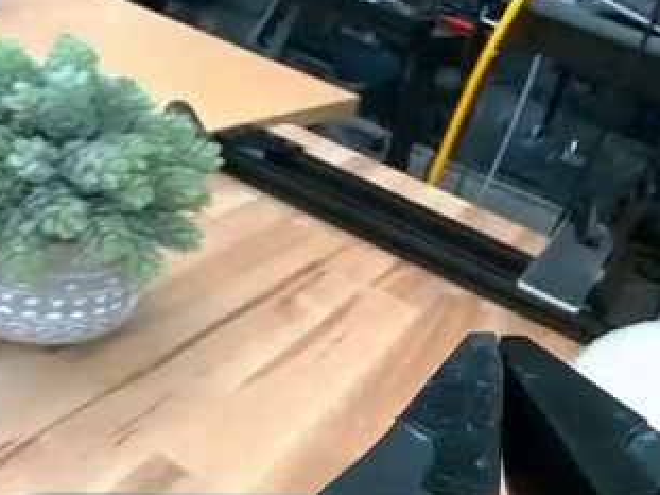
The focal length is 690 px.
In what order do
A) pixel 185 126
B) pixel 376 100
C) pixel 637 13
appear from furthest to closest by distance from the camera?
pixel 376 100 → pixel 637 13 → pixel 185 126

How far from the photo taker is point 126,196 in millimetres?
309

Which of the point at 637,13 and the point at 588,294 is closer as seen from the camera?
the point at 588,294

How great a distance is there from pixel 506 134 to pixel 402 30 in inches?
47.66

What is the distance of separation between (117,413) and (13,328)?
62mm

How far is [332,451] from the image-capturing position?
1.119 feet

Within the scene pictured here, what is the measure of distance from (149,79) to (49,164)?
545 mm

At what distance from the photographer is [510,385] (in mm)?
84

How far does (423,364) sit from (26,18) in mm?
743

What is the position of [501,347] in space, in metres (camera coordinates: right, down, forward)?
(0.024, 0.014, 0.095)

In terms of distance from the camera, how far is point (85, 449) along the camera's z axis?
1.015 ft

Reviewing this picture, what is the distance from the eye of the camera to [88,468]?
301mm

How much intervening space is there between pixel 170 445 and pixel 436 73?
6.722 feet

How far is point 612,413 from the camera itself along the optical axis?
7.1cm

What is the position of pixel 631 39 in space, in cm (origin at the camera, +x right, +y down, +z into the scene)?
(36.6, -25.3, 79.4)

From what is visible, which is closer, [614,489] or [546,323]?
[614,489]

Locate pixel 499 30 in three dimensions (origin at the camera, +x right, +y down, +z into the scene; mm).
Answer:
(208, -265, 820)

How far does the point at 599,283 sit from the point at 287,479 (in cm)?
29.8

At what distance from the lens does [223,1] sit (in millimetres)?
2975

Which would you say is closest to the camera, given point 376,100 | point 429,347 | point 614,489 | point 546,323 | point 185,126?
point 614,489

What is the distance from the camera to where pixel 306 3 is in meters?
2.069

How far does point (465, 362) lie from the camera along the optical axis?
3.53 inches

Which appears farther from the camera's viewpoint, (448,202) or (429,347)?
(448,202)
